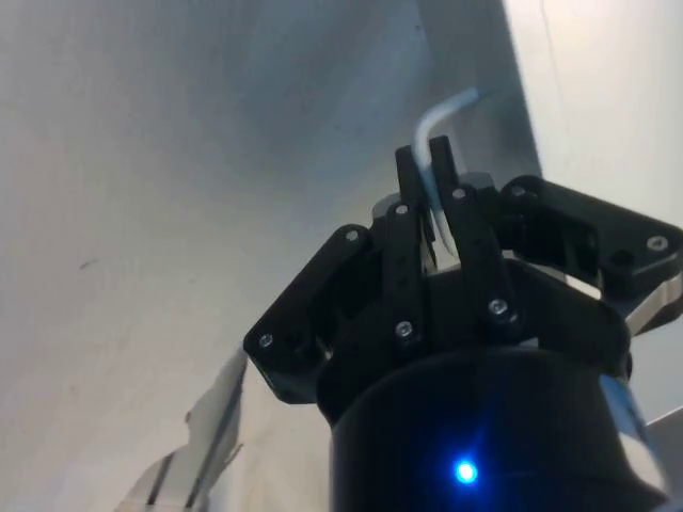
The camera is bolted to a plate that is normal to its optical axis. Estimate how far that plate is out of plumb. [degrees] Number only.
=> 59
